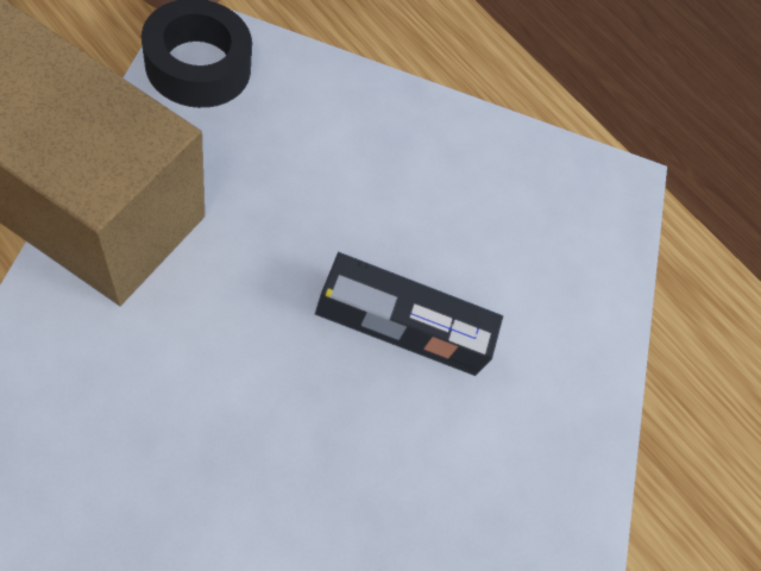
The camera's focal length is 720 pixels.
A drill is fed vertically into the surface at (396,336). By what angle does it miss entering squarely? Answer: ~90 deg.
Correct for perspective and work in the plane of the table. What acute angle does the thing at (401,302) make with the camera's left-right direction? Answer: ~18 deg.
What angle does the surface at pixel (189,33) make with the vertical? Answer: ~0 deg.
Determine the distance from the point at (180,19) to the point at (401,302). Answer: ~18.0 centimetres.
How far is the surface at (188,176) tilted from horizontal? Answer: ~90 deg.
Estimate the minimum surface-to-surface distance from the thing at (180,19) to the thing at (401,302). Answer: ~10.5 centimetres.
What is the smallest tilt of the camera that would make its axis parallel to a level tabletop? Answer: ~62 deg.
